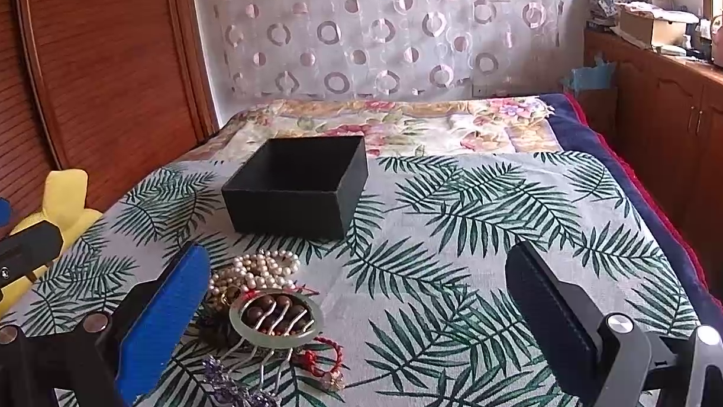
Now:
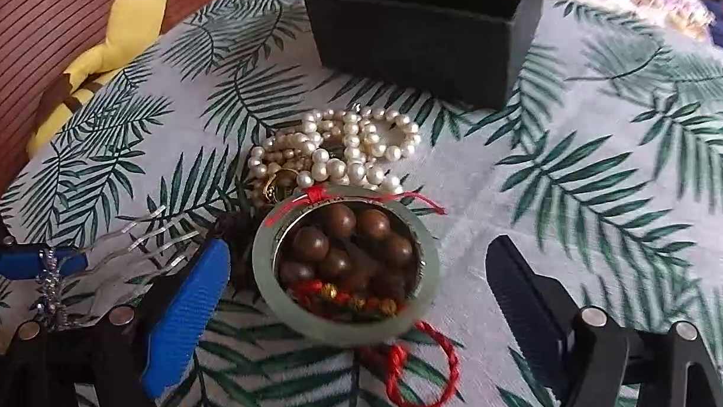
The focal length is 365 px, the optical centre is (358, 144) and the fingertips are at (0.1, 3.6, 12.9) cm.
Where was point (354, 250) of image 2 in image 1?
[278, 312]
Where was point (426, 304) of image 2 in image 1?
[319, 331]
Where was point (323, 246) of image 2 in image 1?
[263, 314]
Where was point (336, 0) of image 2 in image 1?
[240, 191]
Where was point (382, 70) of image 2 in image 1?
[272, 229]
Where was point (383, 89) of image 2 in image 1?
[274, 239]
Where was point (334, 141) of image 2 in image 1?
[253, 270]
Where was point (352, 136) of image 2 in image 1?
[263, 266]
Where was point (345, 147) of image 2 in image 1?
[260, 272]
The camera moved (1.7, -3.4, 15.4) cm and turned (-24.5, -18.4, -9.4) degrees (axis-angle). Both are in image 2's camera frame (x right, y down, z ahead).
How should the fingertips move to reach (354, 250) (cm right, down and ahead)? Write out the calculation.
In image 1: (278, 312)
Lens distortion: too large to triangulate
Depth by eye ≈ 13.3 cm
Right of the camera = (x − centre x) × depth ÷ focal length = (354 − 358) × 13.3 ÷ 365 = -0.1 cm
Down from the camera = (y − centre y) × depth ÷ focal length = (250 − 144) × 13.3 ÷ 365 = 3.9 cm
Offset = (right, down, depth) − fingertips = (-0.1, 3.9, 13.3) − (0.1, 3.6, 12.9) = (-0.2, 0.3, 0.4) cm
Would the fingertips close on that exact spot? yes
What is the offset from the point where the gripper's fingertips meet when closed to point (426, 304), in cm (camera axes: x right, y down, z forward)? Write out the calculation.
In image 1: (319, 331)
Lens distortion: too large to triangulate
Depth by eye ≈ 11.8 cm
Right of the camera ≈ 2.4 cm
Down from the camera ≈ 5.6 cm
Offset = (right, down, depth) − fingertips = (2.4, 5.6, 11.8) − (0.1, 3.6, 12.9) = (2.3, 2.0, -1.1) cm
Would the fingertips close on that exact spot? maybe
